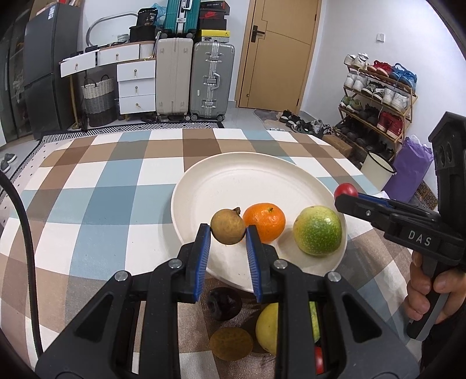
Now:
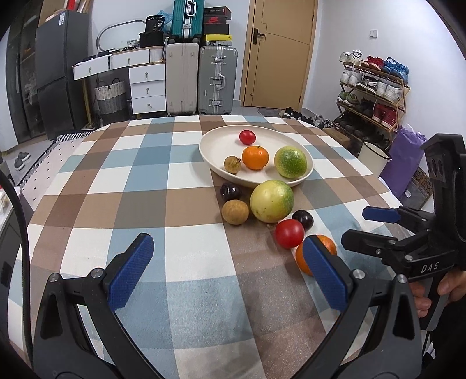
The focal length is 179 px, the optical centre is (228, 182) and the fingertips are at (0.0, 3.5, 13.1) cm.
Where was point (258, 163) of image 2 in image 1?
[269, 237]
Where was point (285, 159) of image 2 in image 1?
[312, 232]
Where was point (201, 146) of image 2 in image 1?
[177, 198]
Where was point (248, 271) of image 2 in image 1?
out of view
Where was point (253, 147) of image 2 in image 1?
[262, 208]
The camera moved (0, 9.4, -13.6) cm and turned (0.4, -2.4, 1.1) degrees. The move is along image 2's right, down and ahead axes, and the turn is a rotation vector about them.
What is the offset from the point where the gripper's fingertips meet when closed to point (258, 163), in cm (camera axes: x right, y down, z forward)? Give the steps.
Same point in image 1: (269, 237)
Lens distortion: small
With the camera's turn undone = (269, 237) rotated by (-0.4, 2.4, -1.1) degrees = (278, 238)
Disparity in y = 238 - 163 = 75 px
Pixels from centre = 238 - 182 = 56 px
Depth = (focal length * move down - pixels from centre * move ahead) / disparity = (179 * 9.4 - 56 * (-13.6)) / 75 = (1682.6 - (-761.6)) / 75 = 2444.2 / 75 = 32.6 cm
Right of the camera: about 5.6 cm
Down from the camera: about -3.5 cm
From the fingertips = (right, down, depth) - fingertips = (5.6, -3.5, 32.6) - (0.0, 3.5, 13.1) = (5.6, -7.0, 19.5) cm
If I closed now, would that point be between the fingertips? no
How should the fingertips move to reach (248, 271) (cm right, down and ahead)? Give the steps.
Same point in image 1: out of view, so can't triangulate
Depth by eye: about 18.3 cm
Right of the camera: about 2.3 cm
Down from the camera: about 9.9 cm
From the fingertips = (right, down, depth) - fingertips = (2.3, 9.9, 18.3) - (0.0, 3.5, 13.1) = (2.3, 6.4, 5.2) cm
If I closed now, would that point be between the fingertips? no
